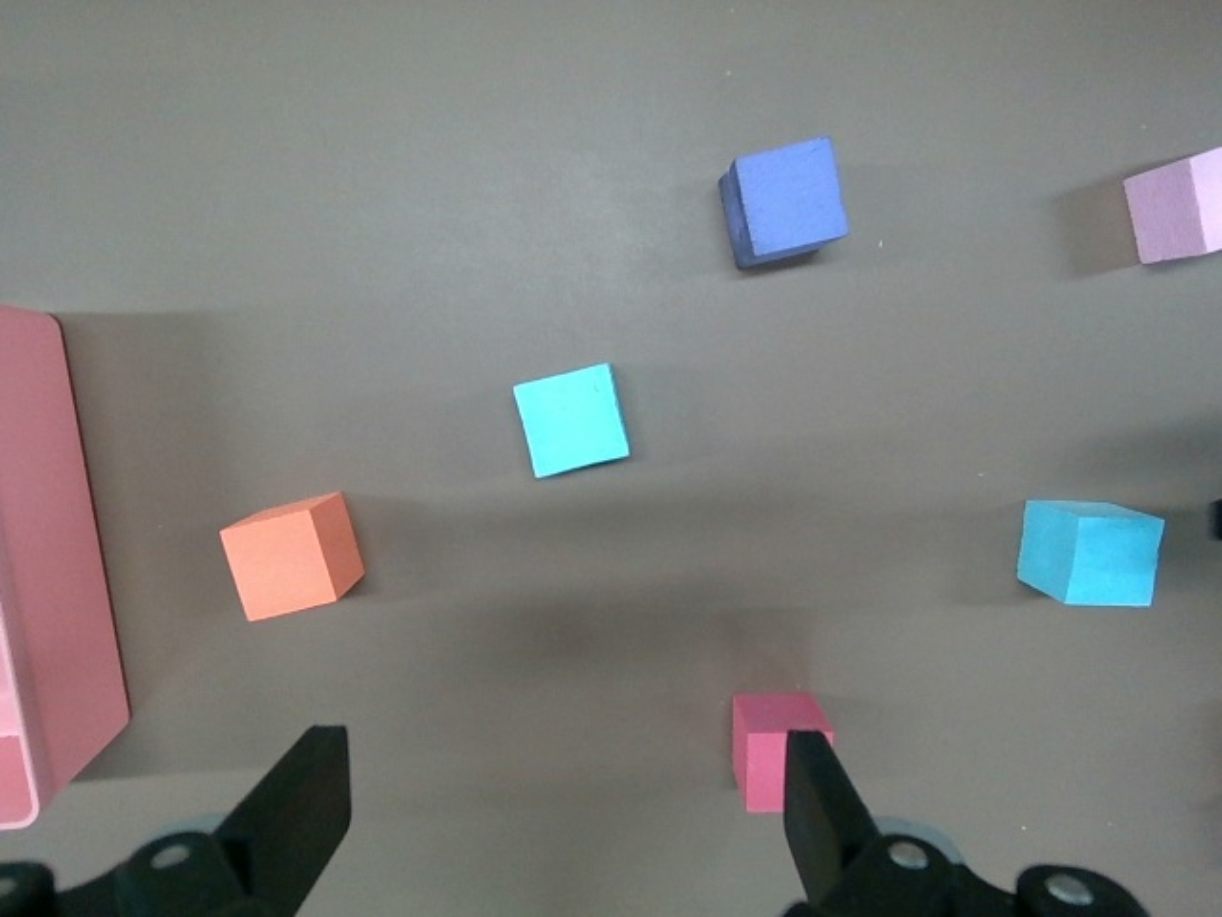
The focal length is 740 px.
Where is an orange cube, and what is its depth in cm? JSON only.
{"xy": [293, 554], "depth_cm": 46.5}
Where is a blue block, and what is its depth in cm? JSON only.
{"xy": [569, 419], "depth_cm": 45.9}
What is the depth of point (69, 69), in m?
0.48
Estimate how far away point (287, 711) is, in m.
0.55
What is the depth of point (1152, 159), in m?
0.50
